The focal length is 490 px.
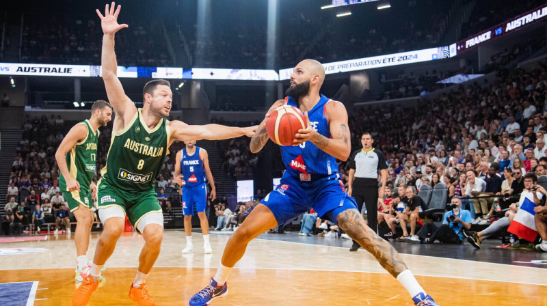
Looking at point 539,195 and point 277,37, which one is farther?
point 277,37

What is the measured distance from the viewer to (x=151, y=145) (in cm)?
449

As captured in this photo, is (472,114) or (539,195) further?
(472,114)

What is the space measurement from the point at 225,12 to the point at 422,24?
13.4 meters

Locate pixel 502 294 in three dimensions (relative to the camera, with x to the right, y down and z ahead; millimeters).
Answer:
(2178, 1347, 4660)

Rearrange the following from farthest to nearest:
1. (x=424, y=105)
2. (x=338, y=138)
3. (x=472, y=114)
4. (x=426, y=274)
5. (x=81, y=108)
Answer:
(x=81, y=108) > (x=424, y=105) > (x=472, y=114) > (x=426, y=274) > (x=338, y=138)

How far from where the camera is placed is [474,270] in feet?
21.0

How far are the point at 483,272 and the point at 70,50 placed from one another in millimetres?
28087

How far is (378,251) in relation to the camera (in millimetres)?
3879

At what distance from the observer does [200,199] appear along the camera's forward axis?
29.8 ft

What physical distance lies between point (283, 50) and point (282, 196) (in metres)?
28.4

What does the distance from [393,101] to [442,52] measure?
384 cm

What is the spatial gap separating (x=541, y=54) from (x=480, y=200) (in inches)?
465

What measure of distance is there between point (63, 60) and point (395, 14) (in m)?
19.9

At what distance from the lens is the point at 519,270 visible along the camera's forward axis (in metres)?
6.26

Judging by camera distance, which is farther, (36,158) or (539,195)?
(36,158)

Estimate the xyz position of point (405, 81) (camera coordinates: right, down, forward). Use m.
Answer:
(7.41, -4.00, 27.50)

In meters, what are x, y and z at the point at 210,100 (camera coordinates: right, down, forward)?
(-4.15, -3.48, 32.19)

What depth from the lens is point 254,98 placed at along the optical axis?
3459 centimetres

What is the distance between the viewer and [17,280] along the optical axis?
602 cm

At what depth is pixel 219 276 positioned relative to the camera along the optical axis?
4297mm

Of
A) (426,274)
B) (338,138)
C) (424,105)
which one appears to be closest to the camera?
(338,138)

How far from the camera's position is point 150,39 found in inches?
1217
